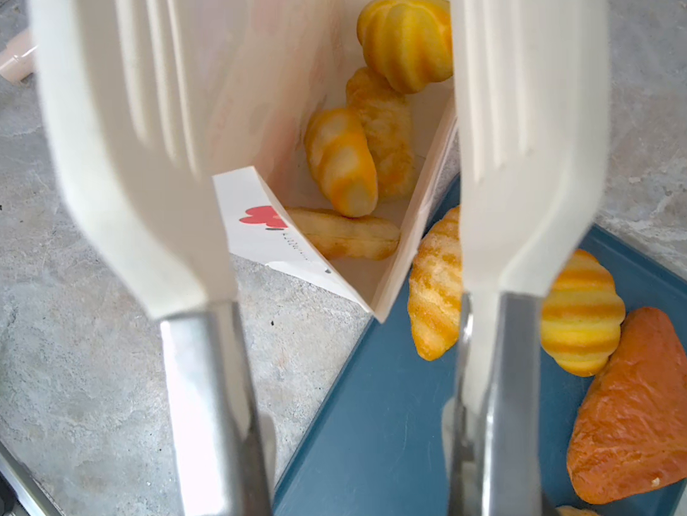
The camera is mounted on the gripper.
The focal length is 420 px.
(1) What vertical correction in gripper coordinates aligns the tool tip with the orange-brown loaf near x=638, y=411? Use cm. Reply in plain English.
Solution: The gripper's vertical error to the orange-brown loaf near x=638, y=411, expressed in its own frame, is 17.1 cm down.
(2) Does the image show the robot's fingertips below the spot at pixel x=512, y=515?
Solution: No.
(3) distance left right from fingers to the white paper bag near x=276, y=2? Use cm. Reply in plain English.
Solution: Relative to the jaws, the side-to-side position of the white paper bag near x=276, y=2 is 4.3 cm to the left.
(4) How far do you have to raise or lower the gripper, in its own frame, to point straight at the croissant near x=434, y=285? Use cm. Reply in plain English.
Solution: The TCP, moving up or down in the end effector's frame to center on the croissant near x=434, y=285, needs to go 10.7 cm down.
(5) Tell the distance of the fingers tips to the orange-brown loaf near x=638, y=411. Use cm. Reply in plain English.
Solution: From the end effector fingertips to the orange-brown loaf near x=638, y=411 it is 30.7 cm.
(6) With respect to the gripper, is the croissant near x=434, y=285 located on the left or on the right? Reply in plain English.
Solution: With the gripper as reference, the croissant near x=434, y=285 sits to the right.
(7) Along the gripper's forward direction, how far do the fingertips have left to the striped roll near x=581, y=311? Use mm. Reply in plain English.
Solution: To be level with the striped roll near x=581, y=311, the gripper must still advance 190 mm.
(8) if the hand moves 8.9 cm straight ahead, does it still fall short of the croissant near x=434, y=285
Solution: yes
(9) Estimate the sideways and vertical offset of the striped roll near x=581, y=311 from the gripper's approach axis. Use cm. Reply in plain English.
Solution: The sideways and vertical offset from the gripper's axis to the striped roll near x=581, y=311 is 16.7 cm to the right and 11.6 cm down.
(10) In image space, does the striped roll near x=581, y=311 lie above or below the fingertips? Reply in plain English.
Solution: In the photo, the striped roll near x=581, y=311 is above the fingertips.
